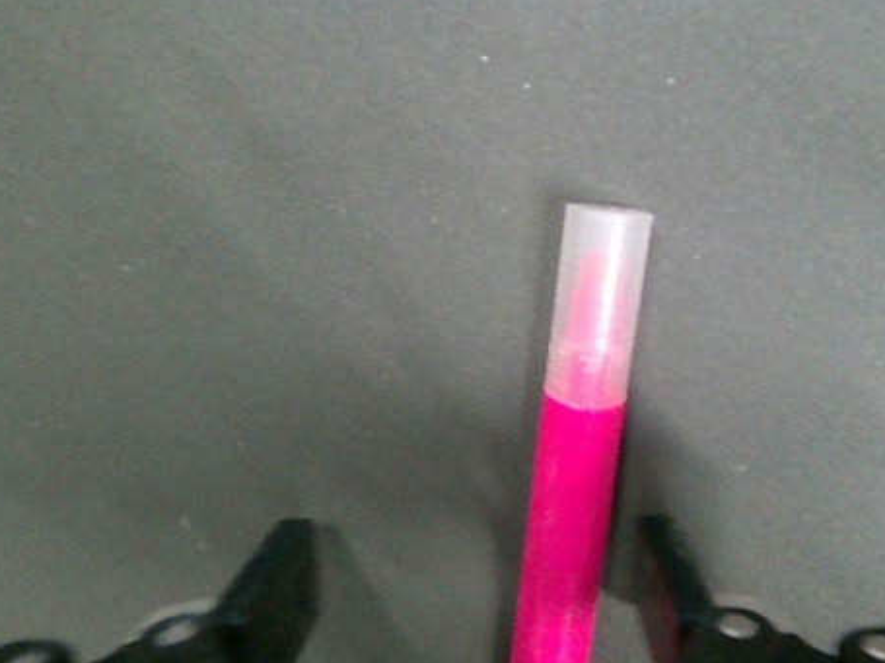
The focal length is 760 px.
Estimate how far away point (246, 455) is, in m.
0.16
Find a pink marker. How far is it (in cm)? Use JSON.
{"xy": [578, 485], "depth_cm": 14.0}
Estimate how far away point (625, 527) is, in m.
0.15
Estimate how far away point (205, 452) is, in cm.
15.9
